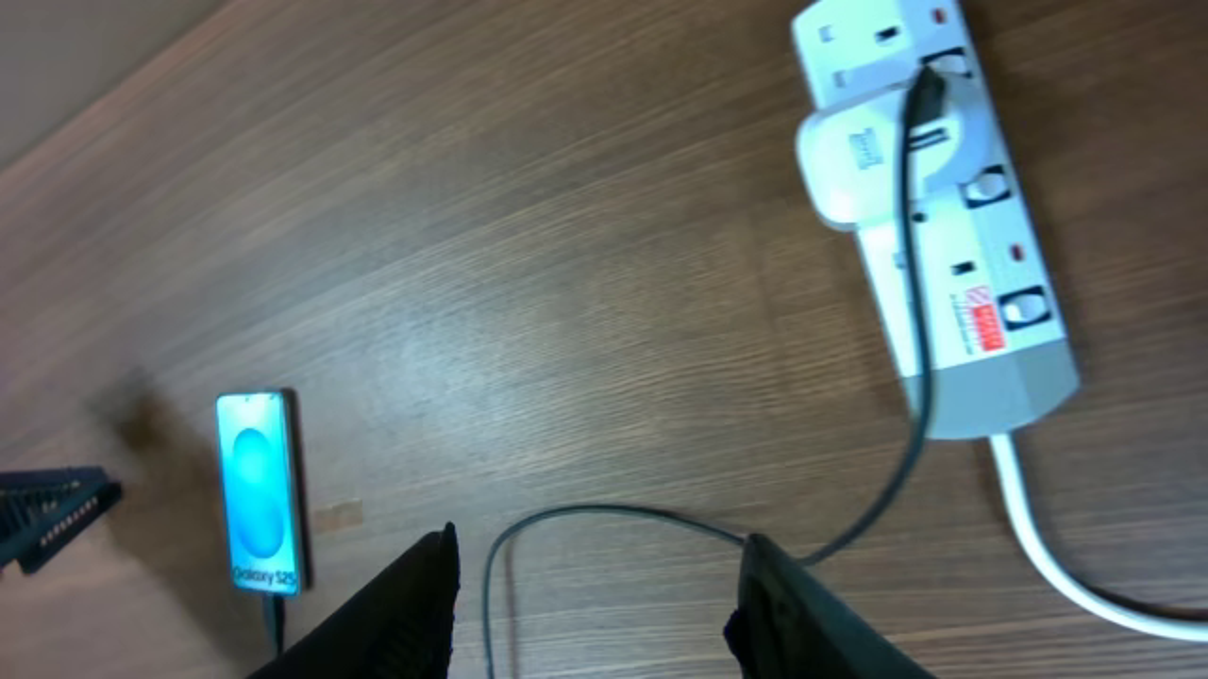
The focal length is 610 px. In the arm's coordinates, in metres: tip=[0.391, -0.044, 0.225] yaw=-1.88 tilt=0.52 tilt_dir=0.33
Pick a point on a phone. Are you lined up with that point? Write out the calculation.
Phone: at (257, 446)
Where the gripper would land: (747, 399)
Offset right in the image ≈ -0.337 m
Offset up in the image ≈ -0.049 m
Image right, in the arm's axes = (cos(yaw), sin(yaw)) = (cos(-1.88), sin(-1.88)) = (-0.304, -0.953)
Image up, in the arm's axes = (-sin(yaw), cos(yaw)) = (0.953, -0.304)
Move = offset right × image right + offset up × image up = -0.337 × (-0.304, -0.953) + (-0.049) × (0.953, -0.304) = (0.056, 0.336) m
New position = tip + move = (0.391, -0.044) + (0.056, 0.336) = (0.447, 0.292) m
Length of the move = √(0.056² + 0.336²) = 0.341 m
Lined up (within 0.02 m)? 0.341 ≥ 0.02, so no
